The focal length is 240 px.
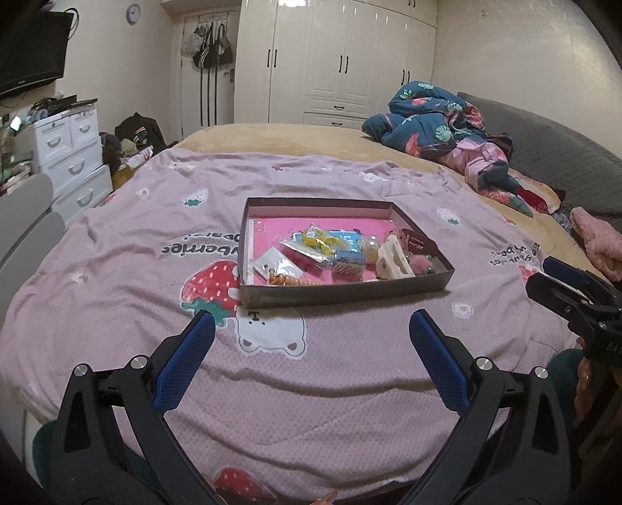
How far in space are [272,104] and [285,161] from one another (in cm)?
212.9

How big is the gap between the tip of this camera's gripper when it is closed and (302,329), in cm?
13.5

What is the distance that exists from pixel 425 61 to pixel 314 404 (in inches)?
136.82

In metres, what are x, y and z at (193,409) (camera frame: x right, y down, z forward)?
(-0.106, 0.145, 0.160)

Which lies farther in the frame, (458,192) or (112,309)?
(458,192)

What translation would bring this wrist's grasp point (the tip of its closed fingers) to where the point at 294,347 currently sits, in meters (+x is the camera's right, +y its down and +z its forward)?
(-0.016, 0.069, 0.103)

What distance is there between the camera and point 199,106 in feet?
8.661

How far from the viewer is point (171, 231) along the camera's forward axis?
363 mm

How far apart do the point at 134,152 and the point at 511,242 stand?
2.081 m

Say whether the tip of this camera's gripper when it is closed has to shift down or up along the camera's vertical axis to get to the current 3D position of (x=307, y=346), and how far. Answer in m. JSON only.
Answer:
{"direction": "down", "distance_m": 0.069}

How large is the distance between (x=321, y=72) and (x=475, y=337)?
2829 mm

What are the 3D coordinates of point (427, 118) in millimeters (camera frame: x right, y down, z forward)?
(673, -743, 1116)

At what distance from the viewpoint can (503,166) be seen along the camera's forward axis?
29.46 inches

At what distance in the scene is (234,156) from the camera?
712mm

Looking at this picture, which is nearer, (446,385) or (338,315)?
(446,385)

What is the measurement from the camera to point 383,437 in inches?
6.32

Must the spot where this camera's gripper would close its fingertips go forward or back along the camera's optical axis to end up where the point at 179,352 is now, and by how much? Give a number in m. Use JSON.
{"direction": "back", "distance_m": 0.057}

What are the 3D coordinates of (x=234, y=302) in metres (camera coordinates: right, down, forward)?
(-0.092, 0.067, 0.276)

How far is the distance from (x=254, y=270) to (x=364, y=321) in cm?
16.3

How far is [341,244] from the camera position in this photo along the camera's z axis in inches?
14.70

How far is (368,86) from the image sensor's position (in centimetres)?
230.1

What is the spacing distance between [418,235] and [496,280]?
0.188 m

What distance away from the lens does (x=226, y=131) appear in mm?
1254

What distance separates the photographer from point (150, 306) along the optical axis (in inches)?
9.42

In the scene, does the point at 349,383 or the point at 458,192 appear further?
the point at 458,192

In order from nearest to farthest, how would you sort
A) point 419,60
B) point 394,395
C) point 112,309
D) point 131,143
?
1. point 394,395
2. point 112,309
3. point 131,143
4. point 419,60

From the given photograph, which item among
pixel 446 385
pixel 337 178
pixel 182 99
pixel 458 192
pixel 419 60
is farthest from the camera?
pixel 182 99
